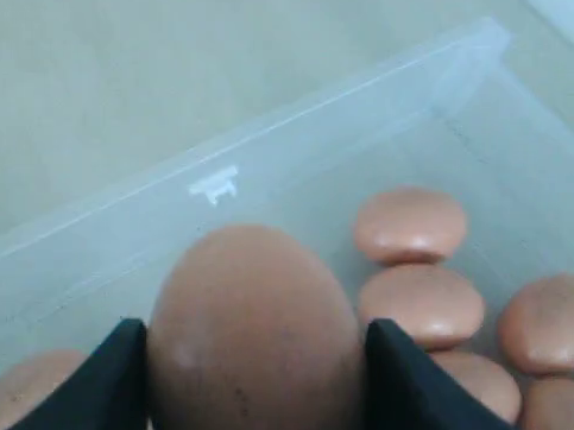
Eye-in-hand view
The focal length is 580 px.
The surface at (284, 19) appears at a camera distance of 0.413 m.
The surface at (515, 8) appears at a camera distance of 0.443 m.
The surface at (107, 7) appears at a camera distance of 0.401 m.
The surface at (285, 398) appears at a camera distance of 0.097 m.
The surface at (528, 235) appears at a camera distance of 0.338 m.
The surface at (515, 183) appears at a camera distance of 0.346 m.
